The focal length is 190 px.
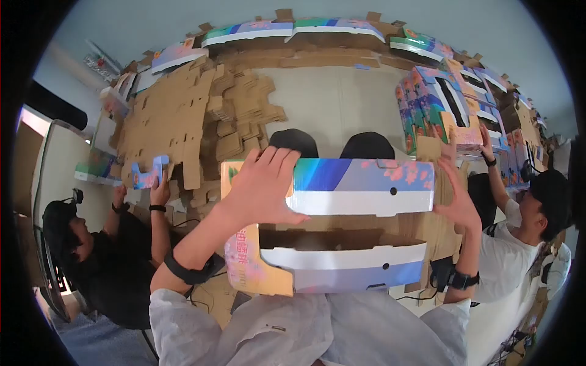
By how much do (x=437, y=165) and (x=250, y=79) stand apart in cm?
89.3

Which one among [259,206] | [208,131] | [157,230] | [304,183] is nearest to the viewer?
[259,206]

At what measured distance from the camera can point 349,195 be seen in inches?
11.83

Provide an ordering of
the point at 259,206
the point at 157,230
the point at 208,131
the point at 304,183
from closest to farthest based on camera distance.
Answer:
the point at 259,206, the point at 304,183, the point at 157,230, the point at 208,131

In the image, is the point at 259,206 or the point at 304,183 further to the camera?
the point at 304,183

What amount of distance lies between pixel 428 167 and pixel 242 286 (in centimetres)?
41.8

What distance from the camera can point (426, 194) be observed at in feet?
0.948

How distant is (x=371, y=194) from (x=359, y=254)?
10.5 centimetres

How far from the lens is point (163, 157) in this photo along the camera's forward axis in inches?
24.73

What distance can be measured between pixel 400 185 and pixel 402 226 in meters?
0.137

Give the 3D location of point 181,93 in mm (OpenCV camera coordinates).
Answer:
(-571, -440, 706)

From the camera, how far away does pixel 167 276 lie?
22.1 centimetres

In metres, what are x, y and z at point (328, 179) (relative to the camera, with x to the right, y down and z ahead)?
(0.050, -0.006, 0.301)

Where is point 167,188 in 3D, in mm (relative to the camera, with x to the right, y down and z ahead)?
(-520, 23, 612)

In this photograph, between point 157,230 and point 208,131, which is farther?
point 208,131

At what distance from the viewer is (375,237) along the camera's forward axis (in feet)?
1.232

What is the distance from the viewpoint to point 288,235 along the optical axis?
1.277 ft

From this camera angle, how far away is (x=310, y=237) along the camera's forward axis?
38.7 cm

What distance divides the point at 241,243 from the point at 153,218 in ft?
1.663

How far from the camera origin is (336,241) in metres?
0.384

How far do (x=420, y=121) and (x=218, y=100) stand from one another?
34.60 inches

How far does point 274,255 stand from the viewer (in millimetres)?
308
